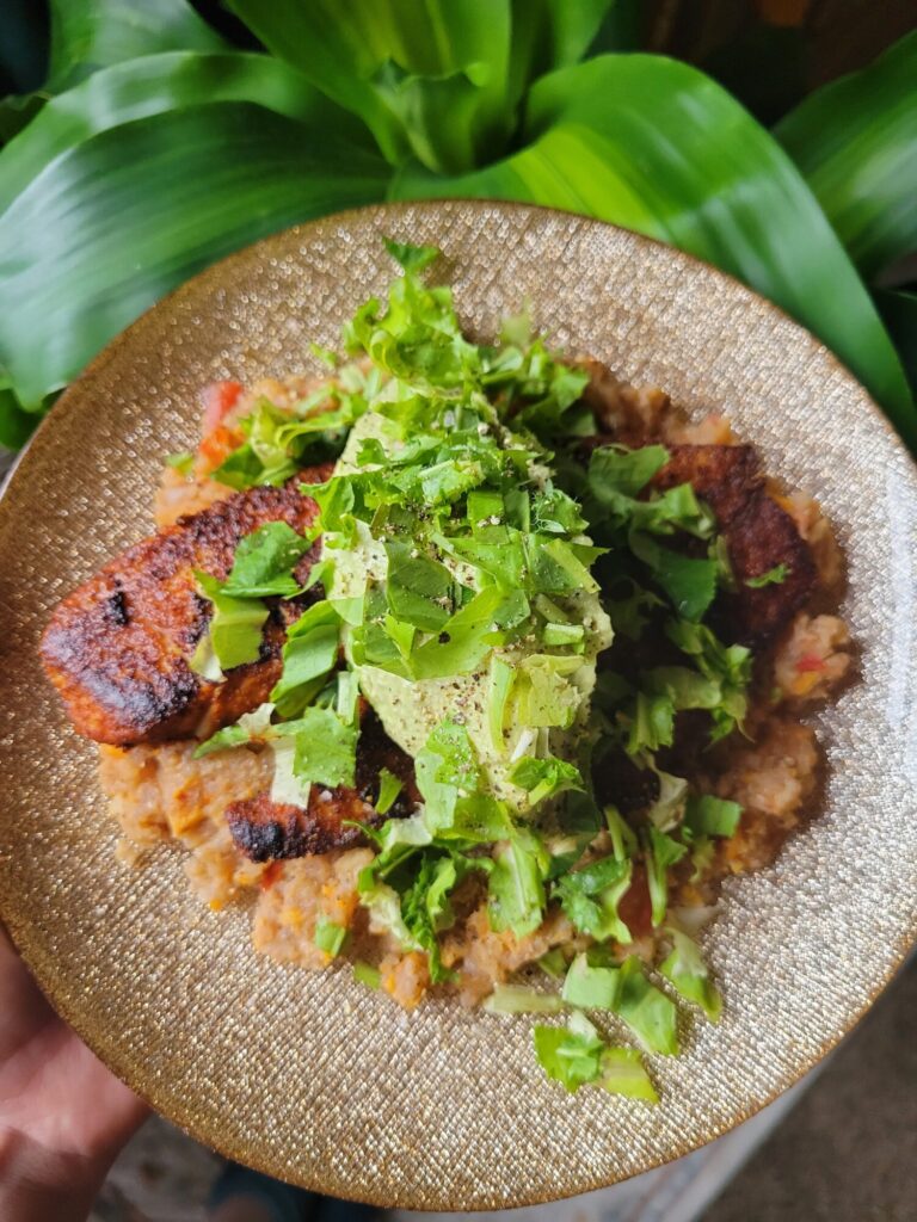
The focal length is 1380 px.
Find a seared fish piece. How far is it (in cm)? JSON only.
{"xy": [166, 624], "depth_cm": 35.6}
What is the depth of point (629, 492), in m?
0.380
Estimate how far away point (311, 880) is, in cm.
36.6
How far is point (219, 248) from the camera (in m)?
0.404
